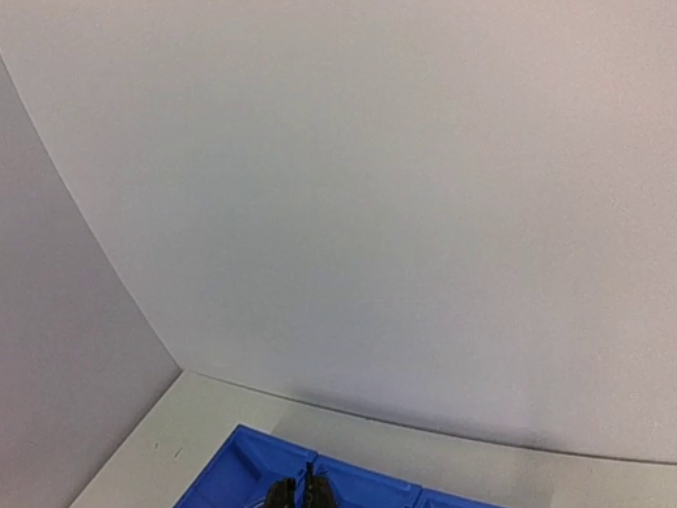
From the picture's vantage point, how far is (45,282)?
70.4cm

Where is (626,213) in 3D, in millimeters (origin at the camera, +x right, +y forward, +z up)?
(254, 341, 37)

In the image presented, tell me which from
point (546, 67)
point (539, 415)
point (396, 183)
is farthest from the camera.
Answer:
point (539, 415)

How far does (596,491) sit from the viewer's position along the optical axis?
484 mm

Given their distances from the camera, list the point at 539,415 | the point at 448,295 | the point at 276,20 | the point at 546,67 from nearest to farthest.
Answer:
the point at 546,67, the point at 276,20, the point at 448,295, the point at 539,415

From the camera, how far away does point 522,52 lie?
309 millimetres

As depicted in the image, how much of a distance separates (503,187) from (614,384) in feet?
0.93

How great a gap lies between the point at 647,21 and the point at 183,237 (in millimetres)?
632

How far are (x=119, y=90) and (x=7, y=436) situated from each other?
2.091 feet

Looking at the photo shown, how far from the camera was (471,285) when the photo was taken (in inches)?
18.48

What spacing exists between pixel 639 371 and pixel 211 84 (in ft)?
1.90

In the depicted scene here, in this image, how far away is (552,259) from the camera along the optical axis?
405mm

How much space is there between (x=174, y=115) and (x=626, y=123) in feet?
1.59

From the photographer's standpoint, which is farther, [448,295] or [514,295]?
[448,295]

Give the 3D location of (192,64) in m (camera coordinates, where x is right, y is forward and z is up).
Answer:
(-0.158, 0.452, 0.213)

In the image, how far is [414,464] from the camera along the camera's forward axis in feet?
2.04

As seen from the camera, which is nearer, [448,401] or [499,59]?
[499,59]

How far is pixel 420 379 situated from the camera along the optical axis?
0.60 m

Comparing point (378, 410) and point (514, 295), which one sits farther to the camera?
point (378, 410)

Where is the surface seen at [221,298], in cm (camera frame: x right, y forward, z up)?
(-18.9, 70.6, -7.2)

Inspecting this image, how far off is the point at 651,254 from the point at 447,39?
26.3cm

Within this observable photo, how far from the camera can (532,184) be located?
1.222 feet

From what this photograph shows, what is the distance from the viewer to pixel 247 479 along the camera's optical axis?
2.101 ft
